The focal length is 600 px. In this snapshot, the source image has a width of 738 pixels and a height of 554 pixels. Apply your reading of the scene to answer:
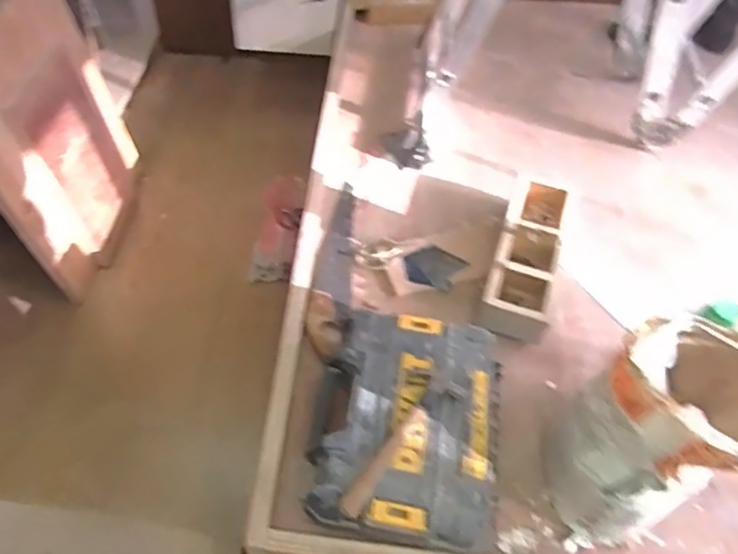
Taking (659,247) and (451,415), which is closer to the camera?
(451,415)

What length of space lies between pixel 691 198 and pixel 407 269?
82.0cm

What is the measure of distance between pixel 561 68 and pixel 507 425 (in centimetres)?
133.6

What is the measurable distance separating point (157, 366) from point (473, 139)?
1135mm

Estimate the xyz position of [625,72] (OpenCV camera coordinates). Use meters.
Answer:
(0.755, -0.607, 1.874)

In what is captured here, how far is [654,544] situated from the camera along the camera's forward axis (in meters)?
1.09

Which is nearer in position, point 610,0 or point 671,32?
point 671,32

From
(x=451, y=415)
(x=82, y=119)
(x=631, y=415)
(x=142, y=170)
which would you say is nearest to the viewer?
(x=631, y=415)

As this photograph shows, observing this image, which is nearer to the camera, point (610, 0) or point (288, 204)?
point (288, 204)

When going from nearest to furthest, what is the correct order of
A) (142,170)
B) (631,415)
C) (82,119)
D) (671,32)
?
(631,415), (671,32), (82,119), (142,170)

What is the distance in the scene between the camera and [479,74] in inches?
81.39

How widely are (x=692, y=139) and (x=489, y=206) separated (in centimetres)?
68.4

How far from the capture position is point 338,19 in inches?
83.39

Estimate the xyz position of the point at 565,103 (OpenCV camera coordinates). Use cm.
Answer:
(60.9, -54.2, 195.4)

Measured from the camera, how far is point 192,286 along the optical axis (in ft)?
5.97

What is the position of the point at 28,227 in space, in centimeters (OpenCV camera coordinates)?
(-92.8, -13.6, 154.3)

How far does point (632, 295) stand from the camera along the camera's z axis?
1628 millimetres

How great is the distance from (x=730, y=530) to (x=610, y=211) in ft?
2.48

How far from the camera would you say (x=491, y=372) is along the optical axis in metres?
1.20

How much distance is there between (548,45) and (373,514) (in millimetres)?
1725

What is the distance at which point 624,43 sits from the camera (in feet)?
6.12

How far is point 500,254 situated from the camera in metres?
1.34

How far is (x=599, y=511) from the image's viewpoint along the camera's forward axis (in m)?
1.01
